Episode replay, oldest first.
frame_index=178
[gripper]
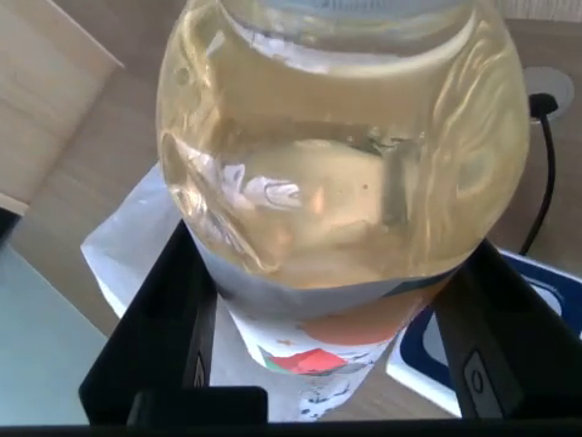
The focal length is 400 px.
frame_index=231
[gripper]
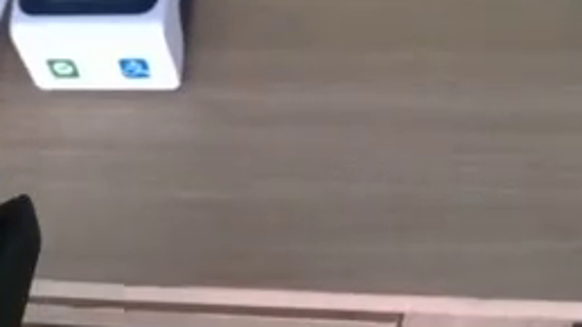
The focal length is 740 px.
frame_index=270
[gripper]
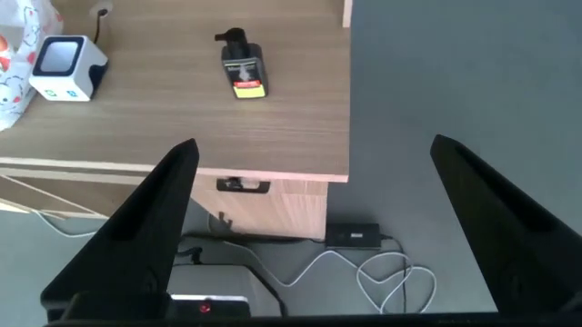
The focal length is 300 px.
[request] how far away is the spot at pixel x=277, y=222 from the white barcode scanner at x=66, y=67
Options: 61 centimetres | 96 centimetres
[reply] 61 centimetres
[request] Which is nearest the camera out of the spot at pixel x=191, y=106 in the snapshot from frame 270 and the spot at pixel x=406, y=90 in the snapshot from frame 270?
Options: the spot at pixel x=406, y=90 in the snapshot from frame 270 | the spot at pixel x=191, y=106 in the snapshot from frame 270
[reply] the spot at pixel x=191, y=106 in the snapshot from frame 270
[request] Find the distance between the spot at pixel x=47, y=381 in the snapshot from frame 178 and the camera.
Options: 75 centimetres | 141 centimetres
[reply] 141 centimetres
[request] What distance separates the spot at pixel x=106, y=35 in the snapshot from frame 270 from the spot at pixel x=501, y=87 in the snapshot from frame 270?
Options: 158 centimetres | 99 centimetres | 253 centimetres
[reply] 158 centimetres
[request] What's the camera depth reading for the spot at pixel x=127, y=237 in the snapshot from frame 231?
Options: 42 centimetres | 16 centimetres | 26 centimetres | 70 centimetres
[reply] 42 centimetres
